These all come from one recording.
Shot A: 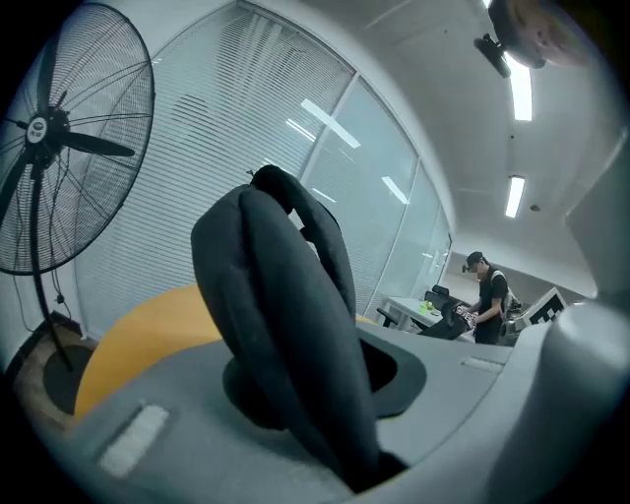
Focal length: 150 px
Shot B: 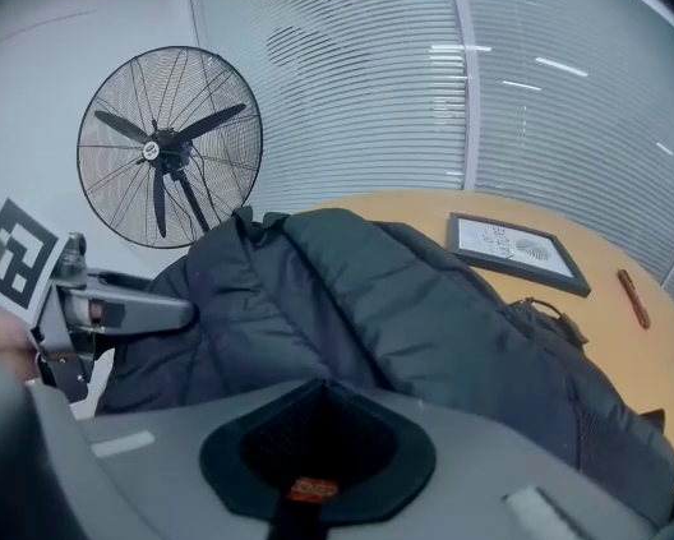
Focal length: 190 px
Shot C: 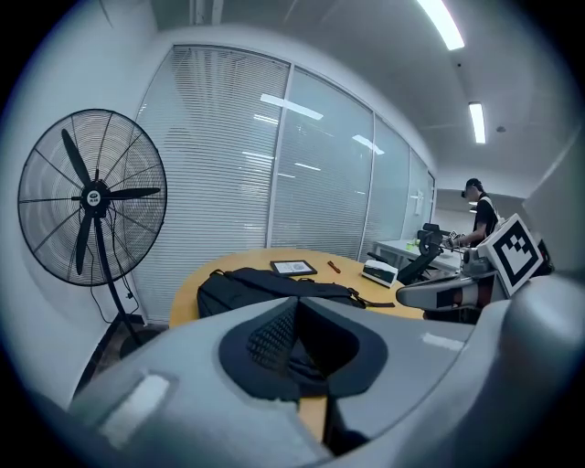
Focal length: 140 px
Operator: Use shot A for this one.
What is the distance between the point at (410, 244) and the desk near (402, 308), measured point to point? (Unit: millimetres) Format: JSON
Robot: {"value_mm": 772}
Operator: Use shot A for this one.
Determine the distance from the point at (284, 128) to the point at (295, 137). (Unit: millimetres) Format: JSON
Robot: {"value_mm": 74}
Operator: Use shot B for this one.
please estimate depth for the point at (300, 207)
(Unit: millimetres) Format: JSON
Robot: {"value_mm": 876}
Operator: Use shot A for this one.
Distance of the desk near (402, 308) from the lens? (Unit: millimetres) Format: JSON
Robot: {"value_mm": 1412}
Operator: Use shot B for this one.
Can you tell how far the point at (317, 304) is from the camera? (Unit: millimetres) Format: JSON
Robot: {"value_mm": 146}
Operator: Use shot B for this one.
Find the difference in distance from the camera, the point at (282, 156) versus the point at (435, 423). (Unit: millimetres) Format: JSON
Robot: {"value_mm": 699}
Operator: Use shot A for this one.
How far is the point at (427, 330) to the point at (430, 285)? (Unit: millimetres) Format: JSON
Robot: {"value_mm": 2373}
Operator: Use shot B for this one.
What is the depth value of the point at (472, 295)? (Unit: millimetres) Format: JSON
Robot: {"value_mm": 110}
